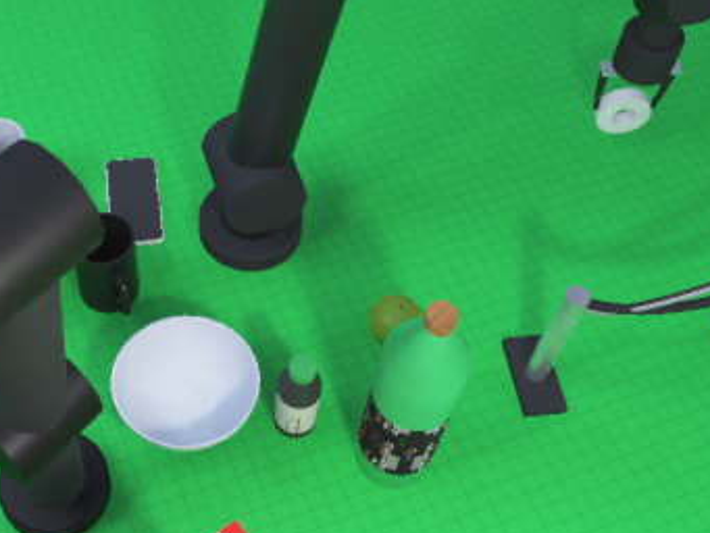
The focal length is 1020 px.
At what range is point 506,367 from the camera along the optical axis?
1.288 meters

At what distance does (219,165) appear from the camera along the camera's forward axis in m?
1.221

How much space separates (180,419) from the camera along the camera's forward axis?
3.895 feet

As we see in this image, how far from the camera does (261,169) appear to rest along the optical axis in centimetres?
119.4

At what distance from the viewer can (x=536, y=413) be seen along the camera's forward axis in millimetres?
1245

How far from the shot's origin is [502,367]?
1287 mm

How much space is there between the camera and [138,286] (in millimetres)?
1273

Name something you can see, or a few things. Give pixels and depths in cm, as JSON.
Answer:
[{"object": "phone", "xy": [136, 196], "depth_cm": 135.8}, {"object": "bottle", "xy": [298, 398], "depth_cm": 111.9}]

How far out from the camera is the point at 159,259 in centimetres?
131.5
